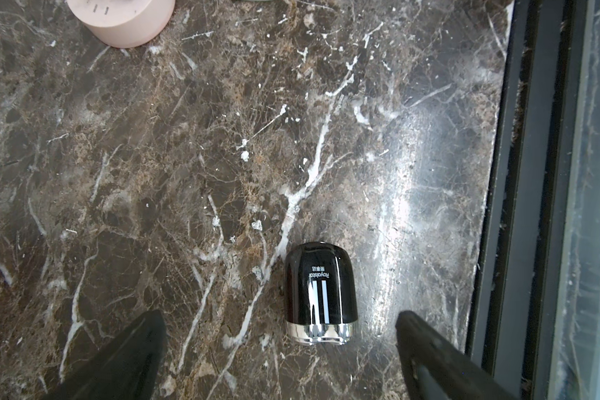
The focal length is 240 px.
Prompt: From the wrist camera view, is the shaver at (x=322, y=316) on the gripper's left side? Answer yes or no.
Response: No.

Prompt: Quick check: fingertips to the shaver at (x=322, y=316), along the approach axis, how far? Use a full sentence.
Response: The axial distance from the jaws to the shaver at (x=322, y=316) is 5.3 cm.

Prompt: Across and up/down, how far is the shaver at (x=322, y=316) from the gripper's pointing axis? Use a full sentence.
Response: In the tool frame, pointing the fingers straight at the shaver at (x=322, y=316) calls for a shift of 3.2 cm right and 7.0 cm down.

